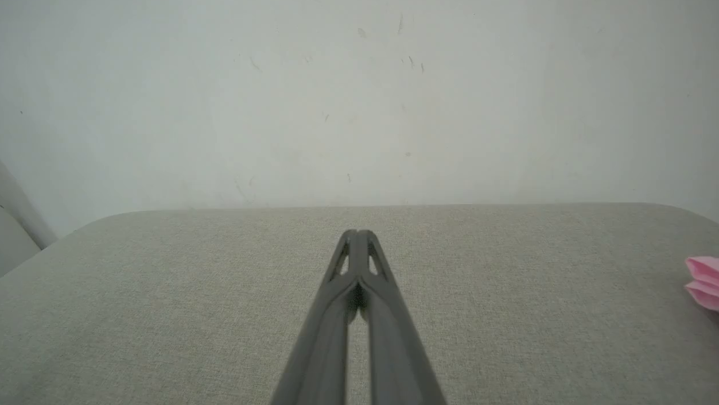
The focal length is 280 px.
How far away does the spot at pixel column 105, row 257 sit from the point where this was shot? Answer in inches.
It's roughly 15.4 in from the lens.
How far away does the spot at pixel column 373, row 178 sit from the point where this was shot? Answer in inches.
It's roughly 23.3 in from the lens.
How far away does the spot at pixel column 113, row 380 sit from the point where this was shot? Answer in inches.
It's roughly 8.8 in from the lens.
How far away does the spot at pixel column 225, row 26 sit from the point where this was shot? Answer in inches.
It's roughly 19.0 in from the lens.
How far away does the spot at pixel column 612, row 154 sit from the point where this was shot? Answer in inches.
It's roughly 19.5 in from the lens.
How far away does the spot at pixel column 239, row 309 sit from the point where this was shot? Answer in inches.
It's roughly 10.8 in from the lens.
